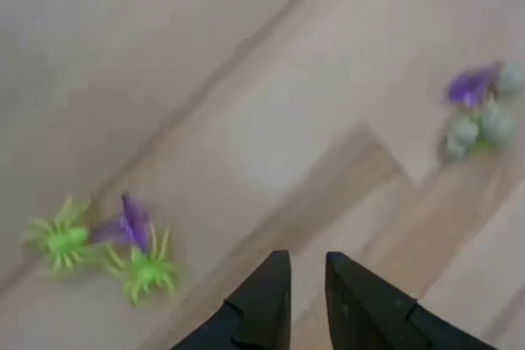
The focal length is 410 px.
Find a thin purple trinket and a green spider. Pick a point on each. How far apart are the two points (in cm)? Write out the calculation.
Thin purple trinket: pixel (124, 231), depth: about 16.2 cm
Green spider: pixel (60, 237), depth: about 15.6 cm
Difference across the image: about 2.2 cm
Depth difference = 16.2 - 15.6 = 0.6 cm
Straight-line distance = sqrt(difference across the image^2 + depth difference^2) = sqrt(2.2^2 + 0.6^2) = 2.3 cm
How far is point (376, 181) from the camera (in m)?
0.188
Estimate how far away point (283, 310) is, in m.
0.075
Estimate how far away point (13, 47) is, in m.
0.146
